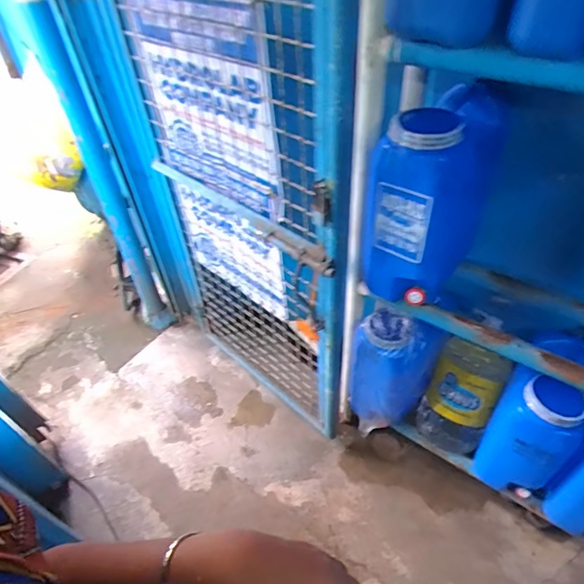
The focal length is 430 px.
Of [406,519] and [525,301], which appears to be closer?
[525,301]

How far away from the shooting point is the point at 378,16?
0.640 m

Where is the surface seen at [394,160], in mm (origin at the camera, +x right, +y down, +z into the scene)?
(179, -230, 746)

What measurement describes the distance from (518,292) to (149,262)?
1.298 meters

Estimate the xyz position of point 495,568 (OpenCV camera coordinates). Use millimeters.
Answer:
(577, 784, 1207)

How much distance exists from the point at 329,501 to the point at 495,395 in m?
0.612

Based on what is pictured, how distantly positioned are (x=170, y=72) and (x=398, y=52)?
1.562 feet

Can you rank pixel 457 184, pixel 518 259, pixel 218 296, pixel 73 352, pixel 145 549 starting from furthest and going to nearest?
pixel 73 352 > pixel 218 296 > pixel 518 259 > pixel 457 184 > pixel 145 549

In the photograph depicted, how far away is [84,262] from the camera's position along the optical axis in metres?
2.112

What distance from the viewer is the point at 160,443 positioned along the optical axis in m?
1.507

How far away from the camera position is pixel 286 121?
770mm

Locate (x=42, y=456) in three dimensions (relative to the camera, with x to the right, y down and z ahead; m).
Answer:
(-0.855, 0.563, 1.459)

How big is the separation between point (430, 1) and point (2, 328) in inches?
82.00

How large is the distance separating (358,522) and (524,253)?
3.045 ft

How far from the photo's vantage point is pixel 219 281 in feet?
4.424

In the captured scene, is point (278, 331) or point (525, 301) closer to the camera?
point (525, 301)

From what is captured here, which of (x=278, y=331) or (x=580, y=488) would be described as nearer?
(x=580, y=488)

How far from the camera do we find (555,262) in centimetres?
95.0

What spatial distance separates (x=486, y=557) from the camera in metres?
1.227

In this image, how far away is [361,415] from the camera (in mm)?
1304

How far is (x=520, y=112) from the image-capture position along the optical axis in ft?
2.772

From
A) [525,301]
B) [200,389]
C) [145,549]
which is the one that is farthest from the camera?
[200,389]

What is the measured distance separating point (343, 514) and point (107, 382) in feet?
3.296
